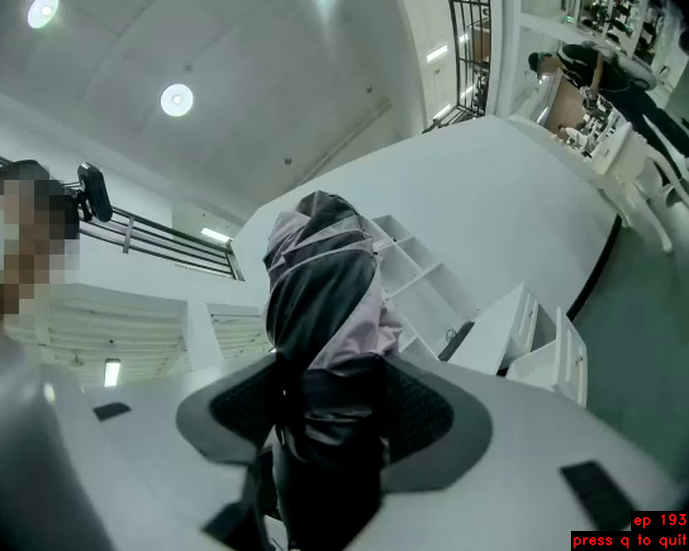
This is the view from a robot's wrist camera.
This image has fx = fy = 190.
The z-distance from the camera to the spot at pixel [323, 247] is 0.3 ft.
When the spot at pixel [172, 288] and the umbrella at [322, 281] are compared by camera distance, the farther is the spot at pixel [172, 288].
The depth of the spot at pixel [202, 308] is 5.1 ft.
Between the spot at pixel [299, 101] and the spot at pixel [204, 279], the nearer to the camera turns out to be the spot at pixel [204, 279].
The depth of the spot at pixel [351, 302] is 0.3 ft.
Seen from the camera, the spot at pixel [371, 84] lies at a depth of 11.6 ft.
